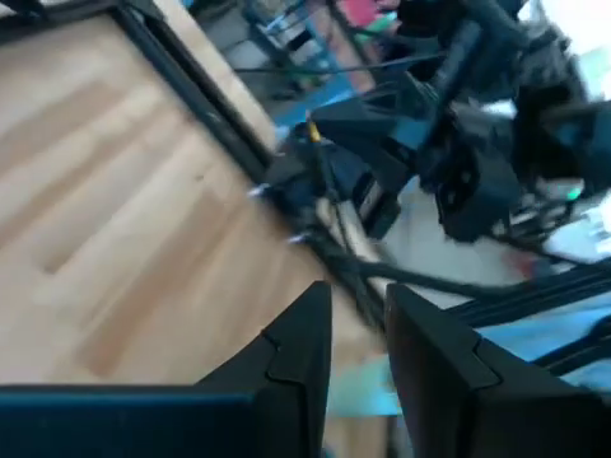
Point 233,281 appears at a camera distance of 0.541 meters.
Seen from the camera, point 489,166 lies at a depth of 0.276 meters.
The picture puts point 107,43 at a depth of 0.519 meters.
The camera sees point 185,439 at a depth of 0.035 meters.
